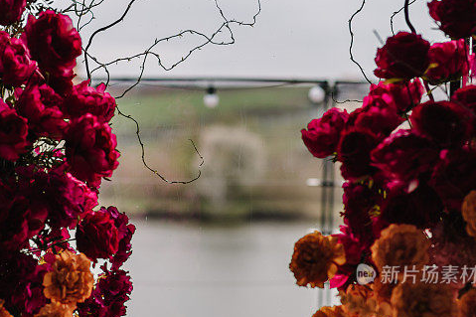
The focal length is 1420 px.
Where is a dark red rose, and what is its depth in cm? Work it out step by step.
Location: (90, 149)
Opposite edges: (84, 114), (97, 186)
Apparent size = √((97 − 84)² + (186 − 114)²) = 73 px
True size ≈ 11.9 cm
Depth = focal length × true size / apparent size = 1420 × 11.9 / 73 = 231.5 cm
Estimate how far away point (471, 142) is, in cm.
216.9
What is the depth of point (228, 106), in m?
3.291
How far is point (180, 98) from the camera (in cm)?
310.6
